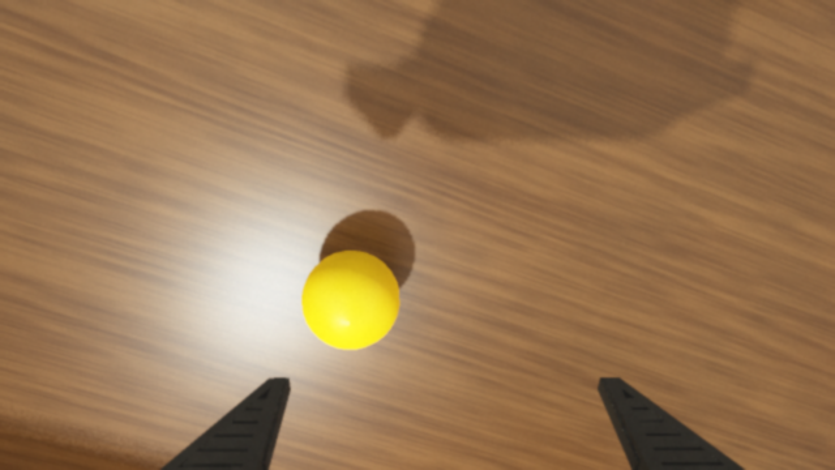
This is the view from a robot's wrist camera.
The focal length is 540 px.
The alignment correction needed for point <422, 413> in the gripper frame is 0.4cm left and 10.5cm down.
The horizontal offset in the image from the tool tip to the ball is 3.4cm left.
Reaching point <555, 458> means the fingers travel 6.9cm right, 13.8cm down and 9.0cm forward.
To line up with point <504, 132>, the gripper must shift right.
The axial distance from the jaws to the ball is 6.3cm.
